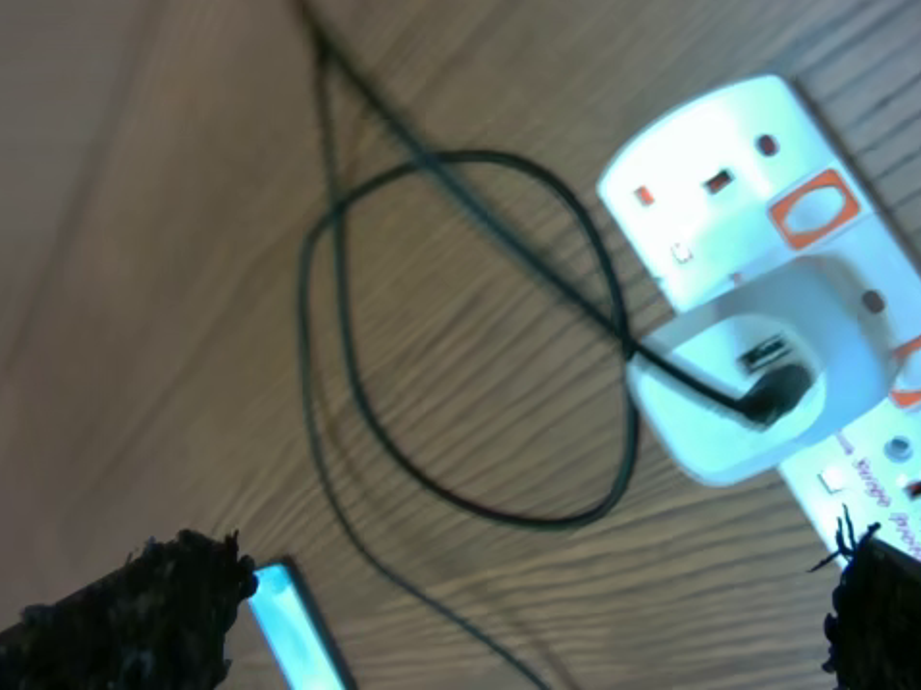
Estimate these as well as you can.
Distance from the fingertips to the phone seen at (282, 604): 425 mm.
